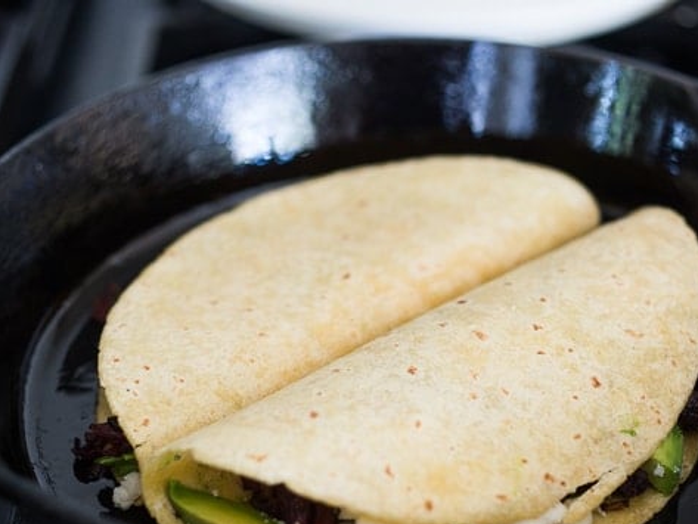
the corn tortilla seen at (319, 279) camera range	508mm
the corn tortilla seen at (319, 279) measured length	141mm
